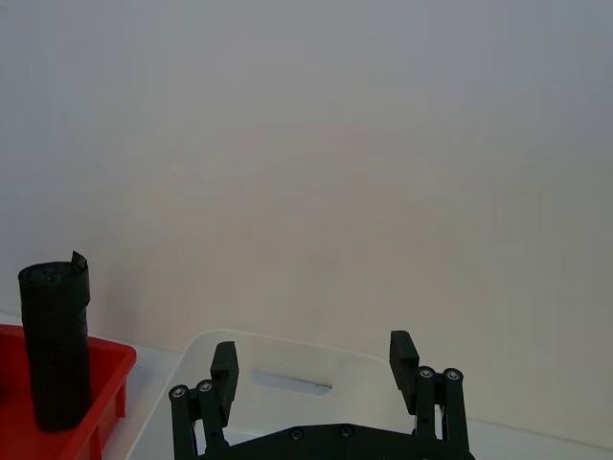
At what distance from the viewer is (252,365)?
36.4cm

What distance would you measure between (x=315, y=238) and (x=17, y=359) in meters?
0.315

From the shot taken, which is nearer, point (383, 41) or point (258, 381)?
point (383, 41)

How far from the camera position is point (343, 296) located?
16.34 inches

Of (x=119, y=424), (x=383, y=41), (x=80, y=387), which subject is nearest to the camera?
(x=383, y=41)

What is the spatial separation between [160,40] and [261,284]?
0.259 metres

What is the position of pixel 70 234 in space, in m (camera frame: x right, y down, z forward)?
(-0.265, 0.004, 0.424)

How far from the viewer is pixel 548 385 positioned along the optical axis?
42.7 cm

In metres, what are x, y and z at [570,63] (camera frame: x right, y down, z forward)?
(0.215, -0.135, 0.302)

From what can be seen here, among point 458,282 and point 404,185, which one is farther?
point 458,282

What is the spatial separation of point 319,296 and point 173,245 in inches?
6.70

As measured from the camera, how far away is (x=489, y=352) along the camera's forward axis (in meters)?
0.419

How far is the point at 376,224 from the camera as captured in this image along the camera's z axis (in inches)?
14.86

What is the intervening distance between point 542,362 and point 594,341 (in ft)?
0.181

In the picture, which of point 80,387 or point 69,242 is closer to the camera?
point 80,387

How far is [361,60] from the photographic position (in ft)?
1.057

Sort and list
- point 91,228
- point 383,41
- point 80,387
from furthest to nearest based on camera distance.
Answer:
point 91,228 → point 80,387 → point 383,41

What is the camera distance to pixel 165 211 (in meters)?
0.400

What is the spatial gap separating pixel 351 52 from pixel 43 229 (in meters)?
0.384

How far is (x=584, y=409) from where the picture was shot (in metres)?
0.432

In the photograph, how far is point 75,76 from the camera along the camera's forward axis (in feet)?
1.170

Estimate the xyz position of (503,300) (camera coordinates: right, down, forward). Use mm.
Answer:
(208, 73, 392)

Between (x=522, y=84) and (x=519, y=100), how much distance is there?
0.040ft
